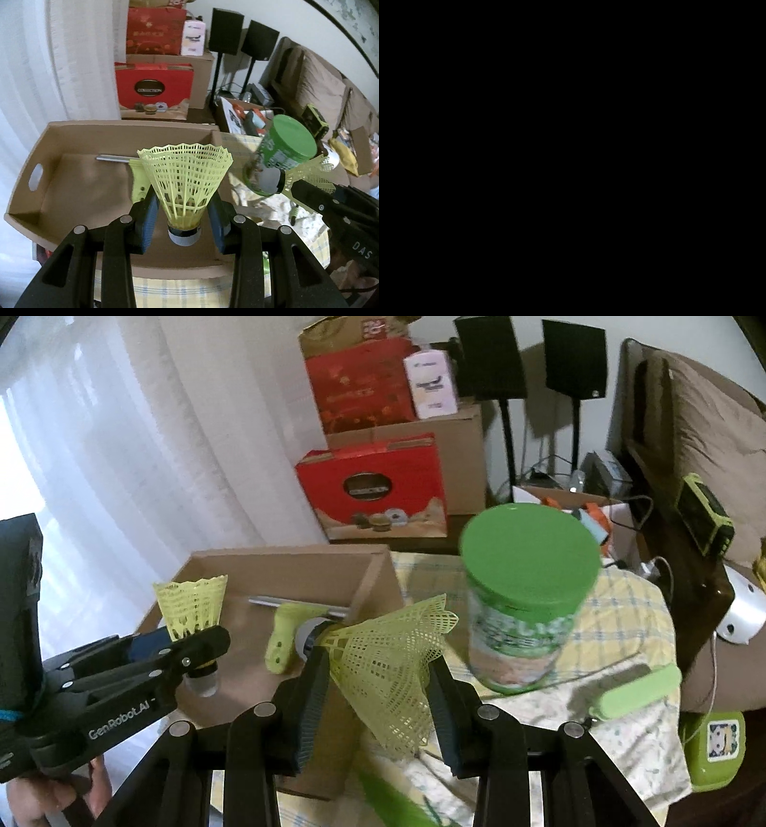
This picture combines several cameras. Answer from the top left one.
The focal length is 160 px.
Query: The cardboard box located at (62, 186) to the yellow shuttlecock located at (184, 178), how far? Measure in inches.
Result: It's about 12.1 inches.
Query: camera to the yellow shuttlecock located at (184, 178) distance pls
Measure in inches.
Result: About 3.8 inches.
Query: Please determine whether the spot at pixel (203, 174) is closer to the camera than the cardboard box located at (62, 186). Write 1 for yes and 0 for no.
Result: 1
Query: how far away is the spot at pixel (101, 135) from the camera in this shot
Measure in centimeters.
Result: It's 26.8 centimeters away.
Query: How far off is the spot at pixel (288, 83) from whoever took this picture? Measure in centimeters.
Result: Roughly 81.5 centimeters from the viewpoint.
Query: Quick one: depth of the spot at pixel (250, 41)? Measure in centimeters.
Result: I'd say 67.7 centimeters.
